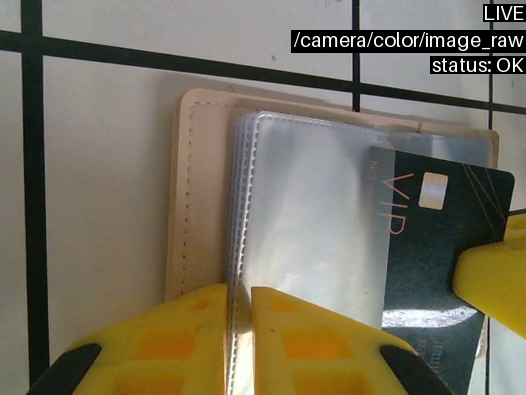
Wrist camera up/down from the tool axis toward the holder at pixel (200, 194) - Up.
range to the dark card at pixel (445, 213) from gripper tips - 3 inches.
